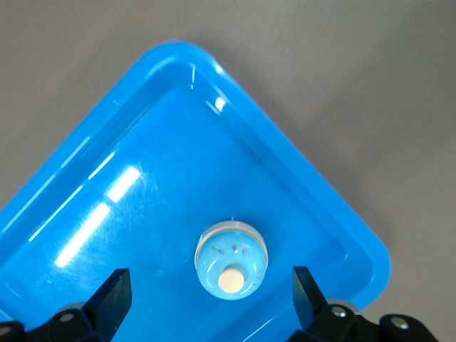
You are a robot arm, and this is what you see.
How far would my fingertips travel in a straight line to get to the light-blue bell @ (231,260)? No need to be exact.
About 2 inches straight-line.
